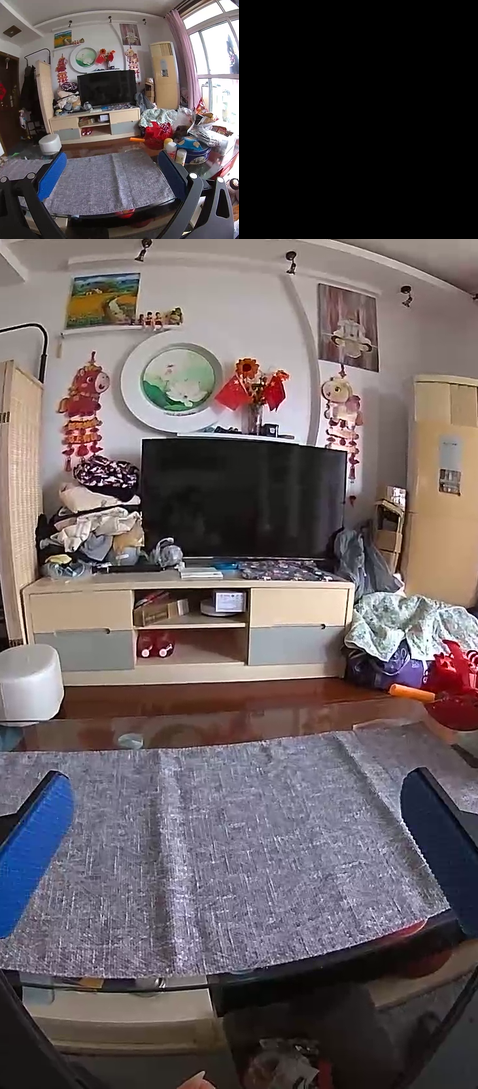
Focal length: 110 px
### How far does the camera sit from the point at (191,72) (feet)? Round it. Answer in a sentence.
The camera is 5 ft from the point at (191,72).

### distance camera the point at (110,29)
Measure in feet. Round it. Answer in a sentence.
It's roughly 6 ft from the lens.

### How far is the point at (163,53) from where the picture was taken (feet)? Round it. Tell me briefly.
5 ft from the camera.

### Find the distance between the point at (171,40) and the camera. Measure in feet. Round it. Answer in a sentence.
The camera is 6 ft from the point at (171,40).

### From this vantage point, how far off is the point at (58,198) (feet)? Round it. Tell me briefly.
Around 1 ft.

